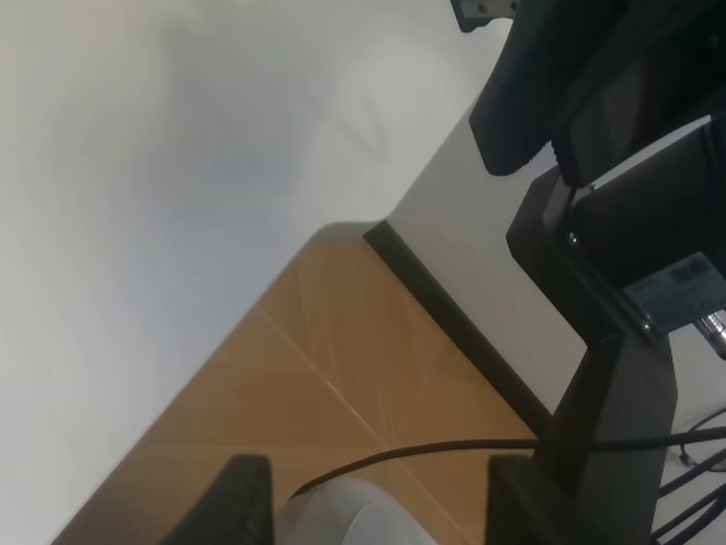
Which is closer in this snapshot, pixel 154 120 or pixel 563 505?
pixel 563 505

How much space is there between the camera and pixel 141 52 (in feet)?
0.977

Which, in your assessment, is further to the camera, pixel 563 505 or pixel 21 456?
pixel 21 456

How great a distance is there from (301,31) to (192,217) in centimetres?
12.1

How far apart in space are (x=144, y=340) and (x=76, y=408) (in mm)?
31

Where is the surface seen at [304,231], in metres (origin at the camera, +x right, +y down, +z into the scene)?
(-0.024, -0.017, 0.321)

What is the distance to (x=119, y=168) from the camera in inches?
10.85

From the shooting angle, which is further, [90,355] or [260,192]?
[260,192]

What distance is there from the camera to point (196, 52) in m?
0.316

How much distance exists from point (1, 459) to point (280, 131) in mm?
169

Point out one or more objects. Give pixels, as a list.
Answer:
- wooden floor (334, 382)

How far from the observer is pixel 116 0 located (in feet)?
0.977

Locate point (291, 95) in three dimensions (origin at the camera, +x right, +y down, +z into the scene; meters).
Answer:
(-0.031, -0.076, 0.344)

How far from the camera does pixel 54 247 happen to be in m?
0.252

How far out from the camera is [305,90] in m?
0.352

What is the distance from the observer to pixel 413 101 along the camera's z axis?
40.5 cm

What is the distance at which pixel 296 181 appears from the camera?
1.079 ft
